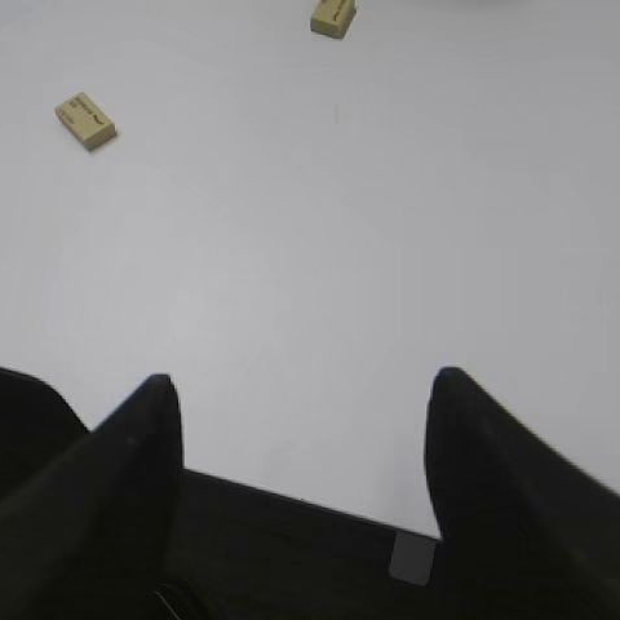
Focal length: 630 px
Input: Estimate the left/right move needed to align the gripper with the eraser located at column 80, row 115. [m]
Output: 0.130 left
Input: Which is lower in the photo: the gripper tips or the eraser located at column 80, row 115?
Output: the gripper tips
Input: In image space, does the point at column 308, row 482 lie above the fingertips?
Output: no
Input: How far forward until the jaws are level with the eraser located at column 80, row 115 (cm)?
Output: 29.2
